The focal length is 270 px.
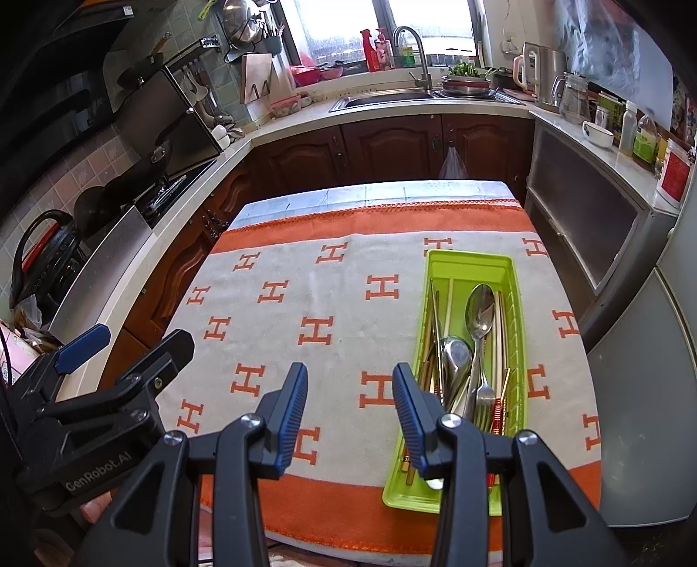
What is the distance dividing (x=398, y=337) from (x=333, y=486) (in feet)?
0.622

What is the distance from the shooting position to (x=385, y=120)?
78.1 cm

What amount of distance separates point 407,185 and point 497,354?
1.404 ft

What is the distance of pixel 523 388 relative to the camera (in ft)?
0.668

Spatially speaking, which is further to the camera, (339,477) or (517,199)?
(517,199)

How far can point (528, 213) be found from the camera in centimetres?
89.6

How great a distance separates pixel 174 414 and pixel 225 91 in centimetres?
120.7

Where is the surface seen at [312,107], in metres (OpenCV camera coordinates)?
(-0.183, -0.943, 1.044)

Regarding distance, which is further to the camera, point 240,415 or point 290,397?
point 240,415

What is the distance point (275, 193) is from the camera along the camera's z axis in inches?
41.28

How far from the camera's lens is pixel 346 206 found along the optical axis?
21.13 inches

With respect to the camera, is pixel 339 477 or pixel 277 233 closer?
pixel 339 477

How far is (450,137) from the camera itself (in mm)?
795

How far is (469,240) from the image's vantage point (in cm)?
40.0

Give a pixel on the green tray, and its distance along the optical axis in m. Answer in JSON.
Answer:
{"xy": [515, 306], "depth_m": 0.272}

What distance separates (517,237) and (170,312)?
0.746 metres

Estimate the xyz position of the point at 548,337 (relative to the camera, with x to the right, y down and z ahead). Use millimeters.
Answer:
(252, 47, 267)

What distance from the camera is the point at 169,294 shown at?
0.533m
